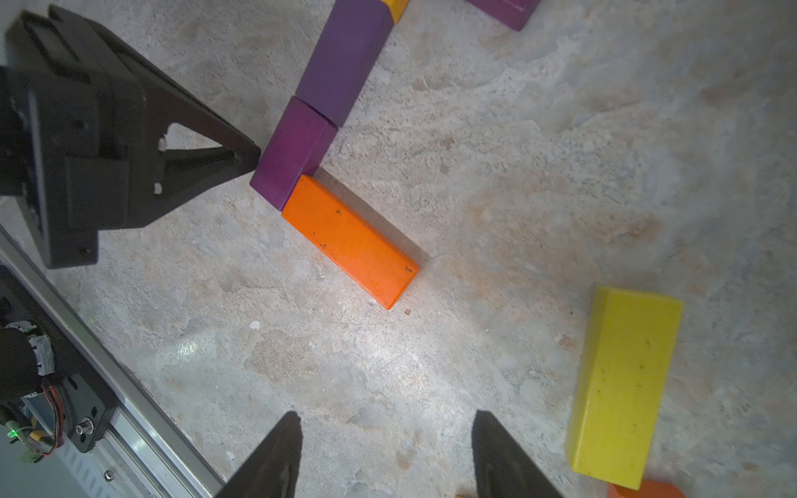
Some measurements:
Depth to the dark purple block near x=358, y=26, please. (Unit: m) I'd say 0.156 m.
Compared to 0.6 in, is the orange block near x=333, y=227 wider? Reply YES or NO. YES.
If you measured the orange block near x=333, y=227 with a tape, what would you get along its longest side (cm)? Roughly 9.1 cm.
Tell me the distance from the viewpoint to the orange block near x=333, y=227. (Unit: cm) Looks like 17.2 cm.
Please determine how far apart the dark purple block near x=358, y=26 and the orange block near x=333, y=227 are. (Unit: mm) I get 106 mm.
